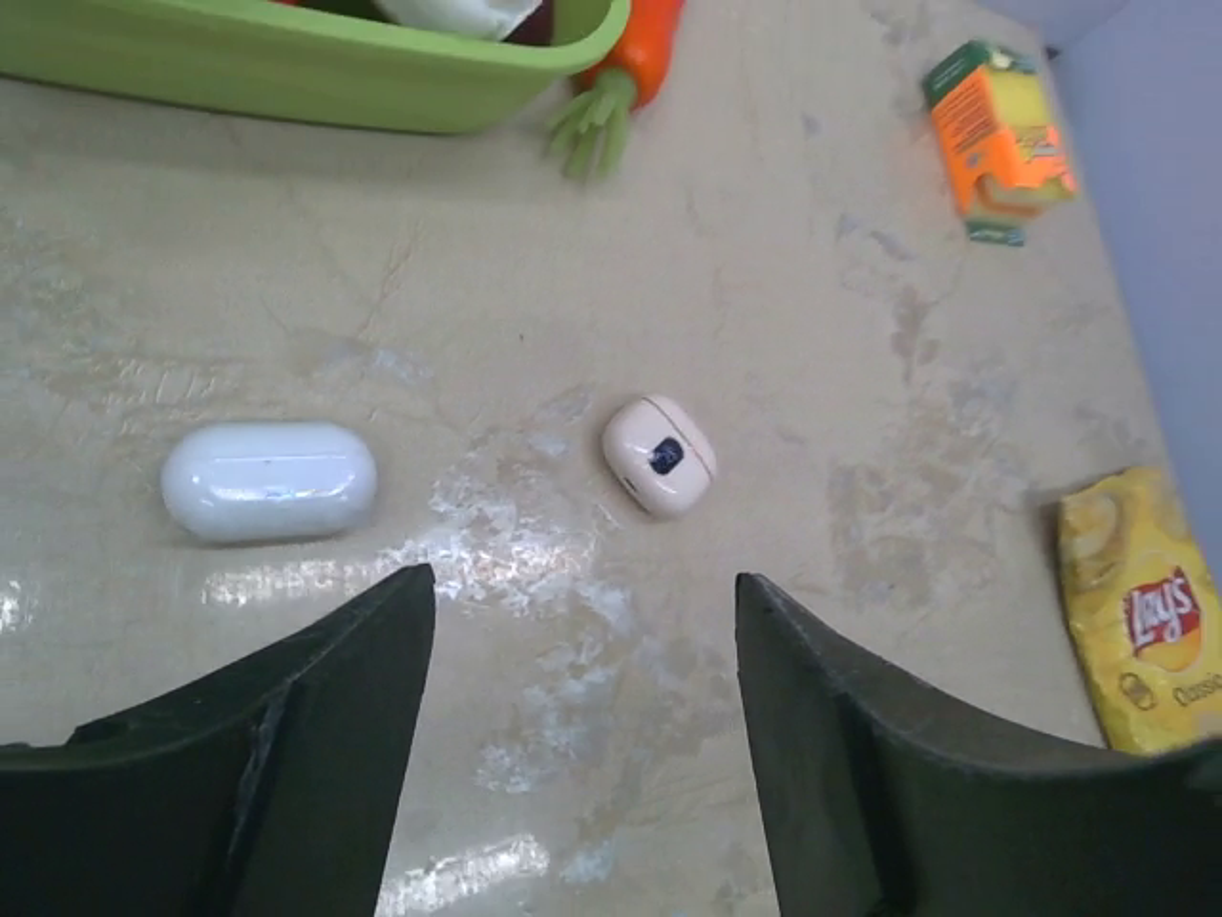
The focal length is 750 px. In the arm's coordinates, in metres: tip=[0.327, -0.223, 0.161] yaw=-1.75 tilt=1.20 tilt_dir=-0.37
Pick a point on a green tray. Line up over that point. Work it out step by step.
Green tray: pixel (264, 58)
Going straight down, the gripper lands at: (407, 641)
Error right in the picture: about -0.078 m
Error up in the picture: about 0.186 m
Picture right, in the arm's axes = (cos(yaw), sin(yaw)) = (cos(-1.75), sin(-1.75)) = (-0.178, -0.984)
Picture up, in the arm's axes = (-sin(yaw), cos(yaw)) = (0.984, -0.178)
Move = error right * picture right + error up * picture up = -0.078 * (-0.178, -0.984) + 0.186 * (0.984, -0.178) = (0.197, 0.044) m
Goal = tip + move = (0.327, -0.223) + (0.197, 0.044) = (0.524, -0.179) m
Distance to move = sqrt(0.197^2 + 0.044^2) = 0.202 m
Lined up already (within 0.02 m)? 0.202 >= 0.02, so no
